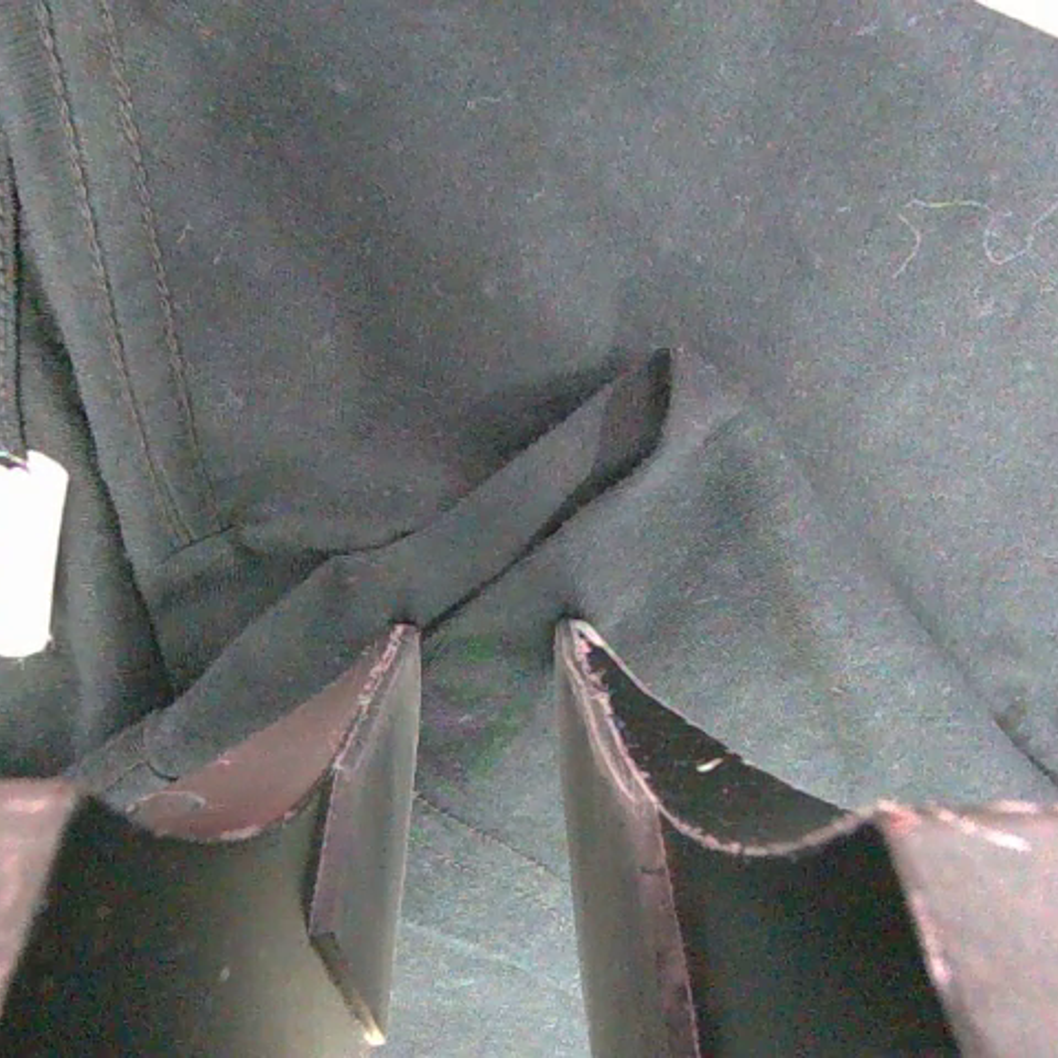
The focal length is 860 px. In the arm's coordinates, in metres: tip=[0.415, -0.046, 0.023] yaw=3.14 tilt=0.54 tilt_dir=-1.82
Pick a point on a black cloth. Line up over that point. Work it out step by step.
Black cloth: pixel (724, 331)
Where the gripper would land: (484, 641)
Offset right in the image ≈ 0.038 m
Offset up in the image ≈ 0.052 m
Image right, in the arm's axes = (cos(yaw), sin(yaw)) = (cos(3.14), sin(3.14)) = (-1.000, 0.002)
Image up, in the arm's axes = (-sin(yaw), cos(yaw)) = (-0.002, -1.000)
Move = offset right × image right + offset up × image up = 0.038 × (-1.000, 0.002) + 0.052 × (-0.002, -1.000) = (-0.038, -0.052) m
Goal = tip + move = (0.415, -0.046) + (-0.038, -0.052) = (0.377, -0.098) m
Distance to move = √((-0.038)² + (-0.052)²) = 0.064 m
Lined up before moving (within 0.02 m)? 0.064 ≥ 0.02, so no
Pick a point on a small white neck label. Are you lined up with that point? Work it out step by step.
Small white neck label: pixel (23, 497)
Where the gripper would land: (484, 641)
Offset right in the image ≈ -0.070 m
Offset up in the image ≈ 0.031 m
Image right, in the arm's axes = (cos(yaw), sin(yaw)) = (cos(3.14), sin(3.14)) = (-1.000, 0.002)
Image up, in the arm's axes = (-sin(yaw), cos(yaw)) = (-0.002, -1.000)
Move = offset right × image right + offset up × image up = -0.070 × (-1.000, 0.002) + 0.031 × (-0.002, -1.000) = (0.070, -0.031) m
Goal = tip + move = (0.415, -0.046) + (0.070, -0.031) = (0.485, -0.077) m
Distance to move = √(0.070² + (-0.031)²) = 0.077 m
Lined up (within 0.02 m)? 0.077 ≥ 0.02, so no
